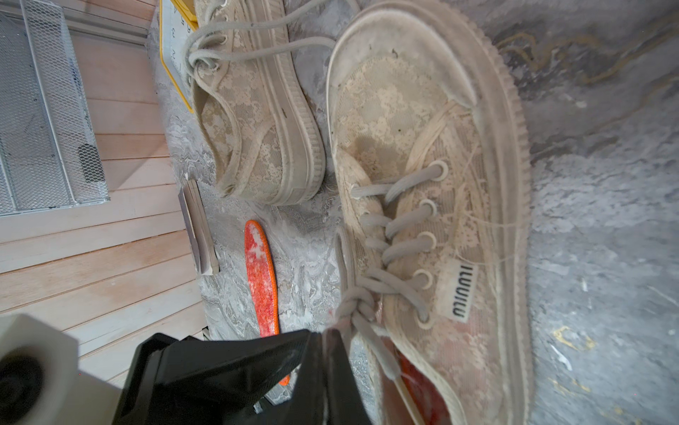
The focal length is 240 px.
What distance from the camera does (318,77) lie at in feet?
0.69

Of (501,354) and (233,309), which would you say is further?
(233,309)

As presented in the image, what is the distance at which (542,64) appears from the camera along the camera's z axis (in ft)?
0.38

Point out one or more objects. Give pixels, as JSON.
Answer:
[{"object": "lace knot", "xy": [354, 301]}]

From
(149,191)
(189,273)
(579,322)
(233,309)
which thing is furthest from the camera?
(189,273)

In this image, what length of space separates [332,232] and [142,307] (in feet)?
1.98

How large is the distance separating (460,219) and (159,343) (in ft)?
0.52

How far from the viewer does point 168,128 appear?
54.8 cm

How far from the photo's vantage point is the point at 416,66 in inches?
4.31

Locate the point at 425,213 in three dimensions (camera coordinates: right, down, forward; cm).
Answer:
(4.5, 0.2, 10.8)

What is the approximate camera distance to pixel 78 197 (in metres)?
0.44

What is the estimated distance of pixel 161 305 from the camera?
23.86 inches

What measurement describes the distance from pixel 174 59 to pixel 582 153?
44.5 centimetres

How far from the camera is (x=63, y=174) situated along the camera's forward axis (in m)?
0.43

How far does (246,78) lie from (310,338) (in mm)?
183

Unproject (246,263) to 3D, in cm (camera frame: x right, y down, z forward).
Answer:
(-12.3, 7.8, 36.7)

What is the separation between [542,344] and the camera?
0.14 metres

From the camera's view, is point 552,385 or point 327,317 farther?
point 327,317
